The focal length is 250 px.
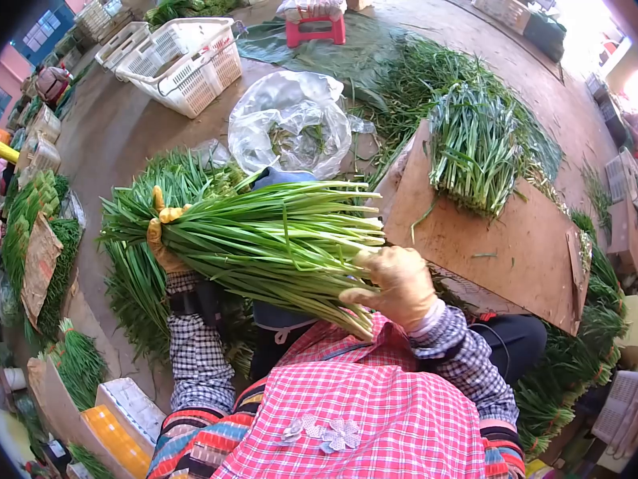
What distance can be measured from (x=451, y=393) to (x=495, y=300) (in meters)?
0.58

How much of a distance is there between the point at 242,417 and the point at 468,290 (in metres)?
0.74

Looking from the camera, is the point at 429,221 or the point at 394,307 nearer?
the point at 394,307

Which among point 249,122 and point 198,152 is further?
point 198,152

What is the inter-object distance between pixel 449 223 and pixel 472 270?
0.12 metres

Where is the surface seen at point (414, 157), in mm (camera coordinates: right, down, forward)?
(218, -188, 508)

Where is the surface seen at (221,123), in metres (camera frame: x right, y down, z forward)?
(-0.481, -0.581, 1.052)

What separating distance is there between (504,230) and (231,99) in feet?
4.22

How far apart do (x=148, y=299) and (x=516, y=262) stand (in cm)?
85.8

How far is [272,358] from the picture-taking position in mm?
426

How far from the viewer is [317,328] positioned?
15.27 inches

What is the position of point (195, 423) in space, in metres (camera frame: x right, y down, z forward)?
(-0.136, 0.198, 0.184)

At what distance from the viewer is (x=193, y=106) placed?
957 mm

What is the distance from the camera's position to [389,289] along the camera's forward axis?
11.30 inches

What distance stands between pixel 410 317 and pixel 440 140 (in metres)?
0.42

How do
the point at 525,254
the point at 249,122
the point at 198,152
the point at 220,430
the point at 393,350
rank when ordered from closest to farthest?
the point at 220,430 < the point at 393,350 < the point at 525,254 < the point at 249,122 < the point at 198,152

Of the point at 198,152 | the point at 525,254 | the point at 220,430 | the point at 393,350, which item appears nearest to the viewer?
the point at 220,430

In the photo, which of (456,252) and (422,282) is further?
(456,252)

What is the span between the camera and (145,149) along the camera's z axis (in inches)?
44.19

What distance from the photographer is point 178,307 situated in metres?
0.34

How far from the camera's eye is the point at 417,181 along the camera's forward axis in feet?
1.63

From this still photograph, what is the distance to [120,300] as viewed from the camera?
50.7 centimetres

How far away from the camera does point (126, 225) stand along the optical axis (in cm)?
31.2
